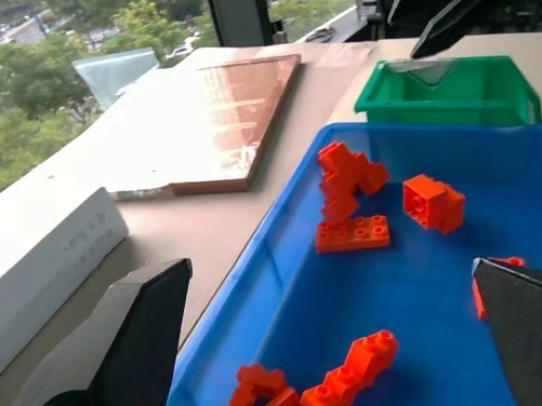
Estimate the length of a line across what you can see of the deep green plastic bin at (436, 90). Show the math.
Real span: about 17.5 cm
Opposite edges: (362, 90), (533, 90)
Apparent span = 533 - 362 = 171 px
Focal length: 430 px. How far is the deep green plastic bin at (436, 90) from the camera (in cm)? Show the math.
Distance from the camera = focal length * real span / apparent span = 430 * 17.5 / 171 = 44.0 cm
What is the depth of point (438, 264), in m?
0.317
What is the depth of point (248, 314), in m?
0.269
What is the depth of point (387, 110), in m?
0.383
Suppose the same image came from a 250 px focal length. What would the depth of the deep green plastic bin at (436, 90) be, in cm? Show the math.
Distance from the camera = focal length * real span / apparent span = 250 * 17.5 / 171 = 25.6 cm
